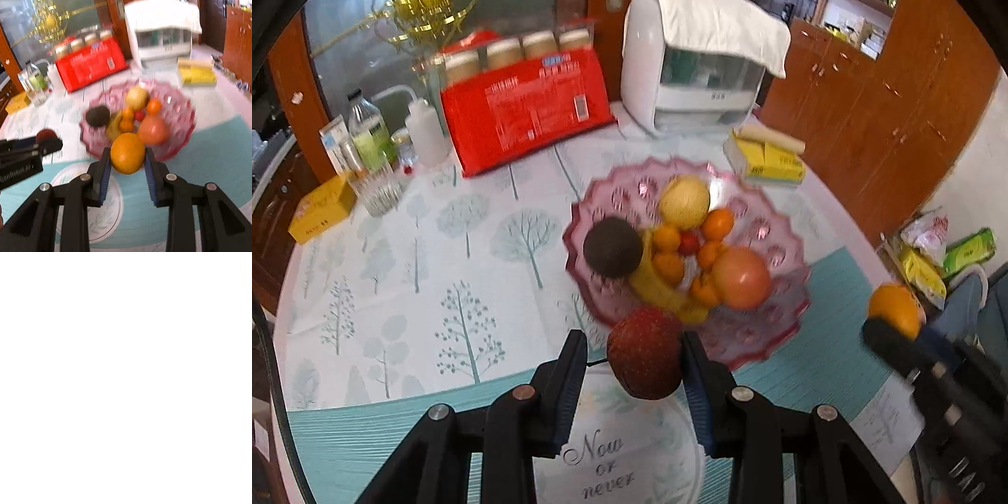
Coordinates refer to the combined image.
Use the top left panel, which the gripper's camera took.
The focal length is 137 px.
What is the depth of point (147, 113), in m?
0.360
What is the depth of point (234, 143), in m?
0.272
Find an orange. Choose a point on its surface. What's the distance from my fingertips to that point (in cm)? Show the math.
Where the fingertips would meet: pixel (128, 153), depth ≈ 12.9 cm
Orange: pixel (127, 153), depth ≈ 10.3 cm
Forward = object depth - fingertip depth = 10.3 - 12.9 = -2.6 cm
Right of the fingertips ≈ -0.1 cm
Down from the fingertips ≈ -0.7 cm
Distance = sqrt(forward^2 + right^2 + down^2) = sqrt((-2.6)^2 + (-0.1)^2 + (-0.7)^2) = 2.7 cm
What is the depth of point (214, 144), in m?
0.288
